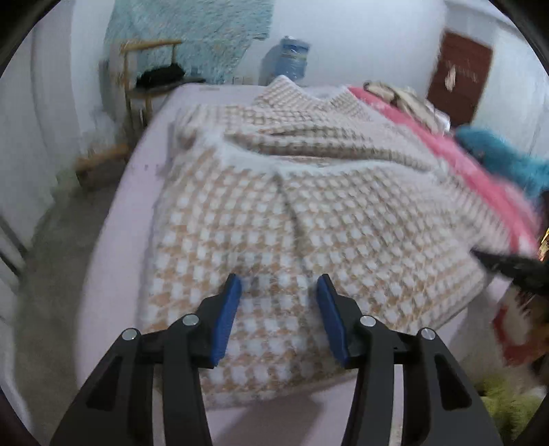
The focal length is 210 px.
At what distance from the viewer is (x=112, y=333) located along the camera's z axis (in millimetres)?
97

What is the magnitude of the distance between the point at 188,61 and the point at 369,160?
1706 millimetres

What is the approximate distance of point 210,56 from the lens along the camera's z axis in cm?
117.1

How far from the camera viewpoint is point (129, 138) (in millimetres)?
1113

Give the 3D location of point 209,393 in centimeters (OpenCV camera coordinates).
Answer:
(-3.1, 7.8, 7.5)

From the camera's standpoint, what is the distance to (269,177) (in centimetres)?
17.6

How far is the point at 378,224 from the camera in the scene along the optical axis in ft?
0.49

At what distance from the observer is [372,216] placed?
0.15 m

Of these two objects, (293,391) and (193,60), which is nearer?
(293,391)

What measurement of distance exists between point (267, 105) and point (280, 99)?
0.176 ft

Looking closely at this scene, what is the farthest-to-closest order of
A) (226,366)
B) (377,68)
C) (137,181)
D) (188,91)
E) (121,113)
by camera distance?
1. (377,68)
2. (121,113)
3. (188,91)
4. (137,181)
5. (226,366)

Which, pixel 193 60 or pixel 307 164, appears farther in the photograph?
pixel 193 60

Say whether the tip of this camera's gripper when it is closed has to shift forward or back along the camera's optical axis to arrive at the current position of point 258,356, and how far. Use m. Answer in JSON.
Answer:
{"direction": "back", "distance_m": 0.041}

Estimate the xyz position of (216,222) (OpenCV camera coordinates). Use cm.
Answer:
(-3.9, -0.5, 13.8)

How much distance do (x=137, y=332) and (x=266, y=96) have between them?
15.51 inches

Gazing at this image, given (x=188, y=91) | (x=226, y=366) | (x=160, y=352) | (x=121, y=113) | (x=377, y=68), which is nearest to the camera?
(x=160, y=352)

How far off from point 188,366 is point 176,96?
0.58 m

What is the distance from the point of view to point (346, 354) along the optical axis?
62 mm

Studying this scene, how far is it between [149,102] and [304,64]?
1223 millimetres

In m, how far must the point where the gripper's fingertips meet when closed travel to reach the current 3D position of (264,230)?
0.04

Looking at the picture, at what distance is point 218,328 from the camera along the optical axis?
0.07 meters

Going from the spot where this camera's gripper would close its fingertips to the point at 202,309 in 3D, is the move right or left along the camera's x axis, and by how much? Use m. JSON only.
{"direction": "left", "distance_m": 0.031}

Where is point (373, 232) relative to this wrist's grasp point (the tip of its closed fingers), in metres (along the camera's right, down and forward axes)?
(0.074, -0.033, 0.016)

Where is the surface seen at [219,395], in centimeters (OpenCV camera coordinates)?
(-2.6, 8.0, 7.6)

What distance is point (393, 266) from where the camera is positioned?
0.415ft

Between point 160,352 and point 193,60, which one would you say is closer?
point 160,352

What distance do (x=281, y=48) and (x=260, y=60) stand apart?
8.18 inches
